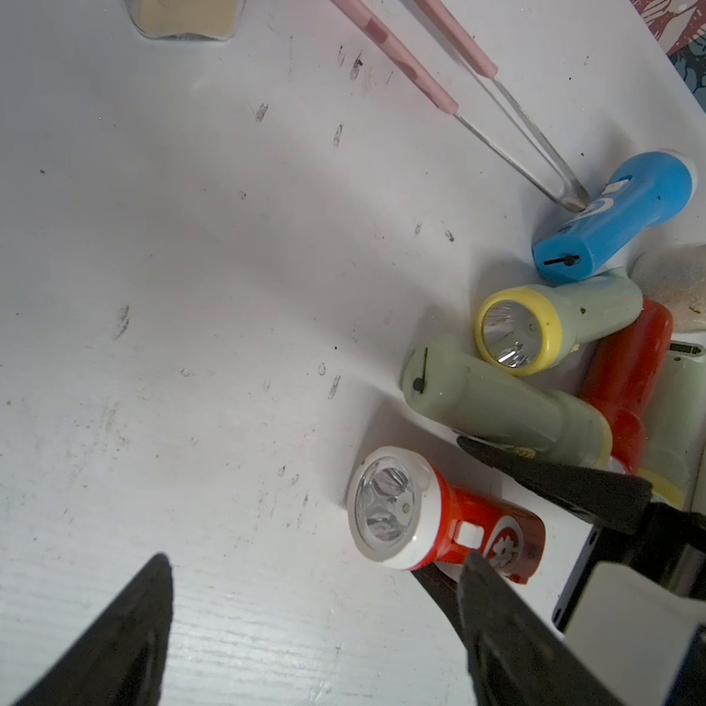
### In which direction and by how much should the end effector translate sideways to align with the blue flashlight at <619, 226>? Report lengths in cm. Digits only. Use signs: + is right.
18.5

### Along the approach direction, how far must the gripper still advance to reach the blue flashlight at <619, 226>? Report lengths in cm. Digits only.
18.2

